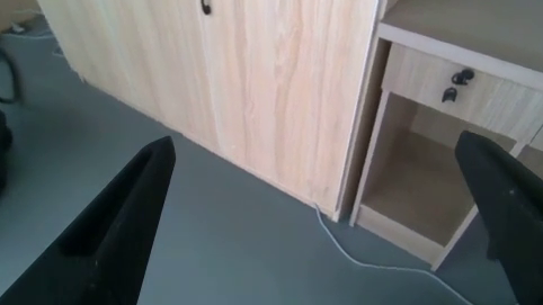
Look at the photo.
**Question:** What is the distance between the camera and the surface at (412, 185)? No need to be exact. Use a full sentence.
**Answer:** The surface at (412, 185) is at a depth of 1097 mm.

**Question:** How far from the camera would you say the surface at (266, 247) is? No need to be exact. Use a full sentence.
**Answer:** The surface at (266, 247) sits 1095 mm from the camera.

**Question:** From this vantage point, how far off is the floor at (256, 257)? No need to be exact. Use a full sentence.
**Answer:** The floor at (256, 257) appears at a camera distance of 1077 mm.

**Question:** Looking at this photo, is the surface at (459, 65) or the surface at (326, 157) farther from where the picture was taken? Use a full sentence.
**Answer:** For the surface at (459, 65) versus the surface at (326, 157), the deeper object is the surface at (326, 157).

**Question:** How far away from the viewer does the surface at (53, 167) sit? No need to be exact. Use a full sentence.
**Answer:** The distance between the lens and the surface at (53, 167) is 1279 mm.

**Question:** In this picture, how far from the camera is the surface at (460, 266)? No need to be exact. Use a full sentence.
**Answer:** The surface at (460, 266) sits 1049 mm from the camera.

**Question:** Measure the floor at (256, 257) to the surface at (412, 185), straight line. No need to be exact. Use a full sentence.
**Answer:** The 3D distance between the floor at (256, 257) and the surface at (412, 185) comes to 509 mm.

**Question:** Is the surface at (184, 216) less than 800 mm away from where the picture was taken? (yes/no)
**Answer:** No.

